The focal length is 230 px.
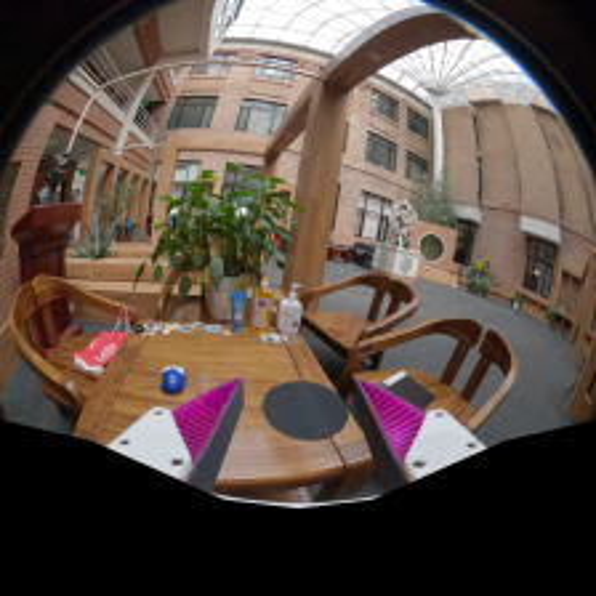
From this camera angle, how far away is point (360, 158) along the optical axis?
24.045ft

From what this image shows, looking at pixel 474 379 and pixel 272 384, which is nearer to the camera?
pixel 272 384

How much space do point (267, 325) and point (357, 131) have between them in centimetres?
904.4

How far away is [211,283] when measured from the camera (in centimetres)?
118.7

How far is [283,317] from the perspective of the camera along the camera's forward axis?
2.962ft

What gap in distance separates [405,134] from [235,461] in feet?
36.521

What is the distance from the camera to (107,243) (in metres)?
2.314

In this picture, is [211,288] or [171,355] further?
[211,288]

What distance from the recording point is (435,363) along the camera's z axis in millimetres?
1941

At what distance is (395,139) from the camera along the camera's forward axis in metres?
7.314

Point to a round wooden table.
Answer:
[235, 427]

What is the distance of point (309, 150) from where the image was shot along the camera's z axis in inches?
68.45

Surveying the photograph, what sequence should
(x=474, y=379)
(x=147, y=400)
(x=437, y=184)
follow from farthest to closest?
(x=437, y=184), (x=474, y=379), (x=147, y=400)

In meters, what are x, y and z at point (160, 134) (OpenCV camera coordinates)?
(-4.705, -5.576, 5.310)

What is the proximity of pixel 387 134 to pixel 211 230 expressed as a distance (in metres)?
9.564

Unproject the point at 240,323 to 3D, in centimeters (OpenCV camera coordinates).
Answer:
(-22.2, 10.0, 87.4)

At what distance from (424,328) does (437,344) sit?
5.675 ft

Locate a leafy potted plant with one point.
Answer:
(224, 227)

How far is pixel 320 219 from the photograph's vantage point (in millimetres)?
1908

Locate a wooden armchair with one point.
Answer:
[38,341]
